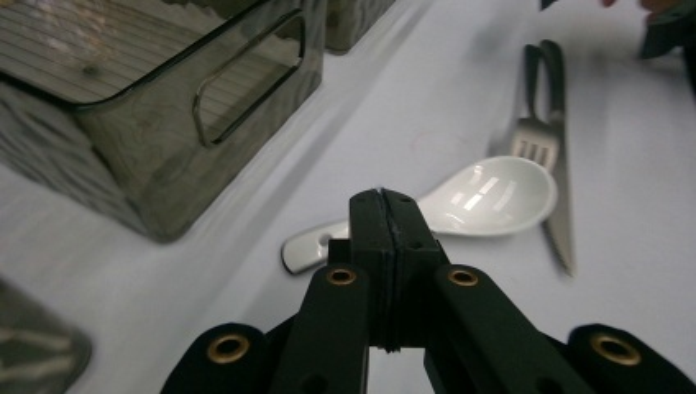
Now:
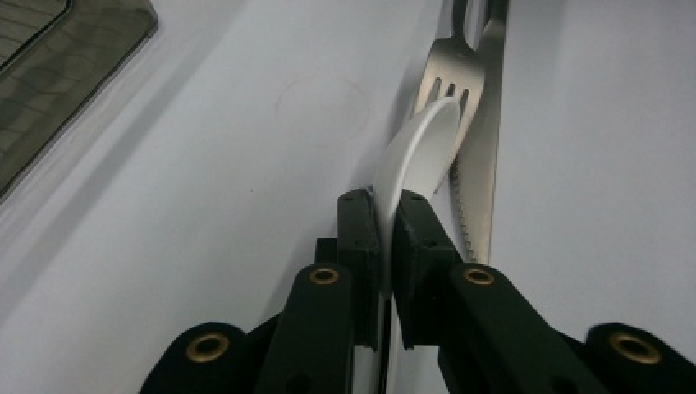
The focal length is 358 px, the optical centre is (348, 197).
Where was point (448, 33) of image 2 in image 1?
[525, 115]
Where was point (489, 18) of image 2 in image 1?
[556, 109]
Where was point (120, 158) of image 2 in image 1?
[305, 165]
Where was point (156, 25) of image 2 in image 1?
[321, 82]
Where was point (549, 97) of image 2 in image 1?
[601, 166]
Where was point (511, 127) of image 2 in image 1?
[576, 181]
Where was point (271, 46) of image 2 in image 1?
[402, 107]
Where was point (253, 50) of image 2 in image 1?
[389, 107]
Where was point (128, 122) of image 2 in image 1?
[307, 142]
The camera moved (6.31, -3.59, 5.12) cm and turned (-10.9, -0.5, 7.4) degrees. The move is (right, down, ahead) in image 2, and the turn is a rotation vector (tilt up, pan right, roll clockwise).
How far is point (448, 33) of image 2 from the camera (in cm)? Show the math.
In image 1: (525, 115)
Lens distortion: small
With the camera's turn undone = (525, 115) rotated by (10.9, 0.5, -7.4) degrees = (524, 14)
Disparity in x = 524 - 448 = 76 px
Pixels from centre = 524 - 348 = 176 px
Depth = (focal length × move right - pixels from centre × move ahead) / disparity = (358 × 6.31 - 176 × 5.12) / 76 = (2258.98 - 901.12) / 76 = 1357.86 / 76 = 17.9 cm
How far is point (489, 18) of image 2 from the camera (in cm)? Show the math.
In image 1: (556, 109)
Lens distortion: small
With the camera's turn undone = (556, 109) rotated by (10.9, 0.5, -7.4) degrees = (558, 2)
Disparity in x = 558 - 489 = 69 px
Pixels from centre = 558 - 348 = 210 px
Depth = (focal length × move right - pixels from centre × move ahead) / disparity = (358 × 6.31 - 210 × 5.12) / 69 = (2258.98 - 1075.2) / 69 = 1183.78 / 69 = 17.2 cm
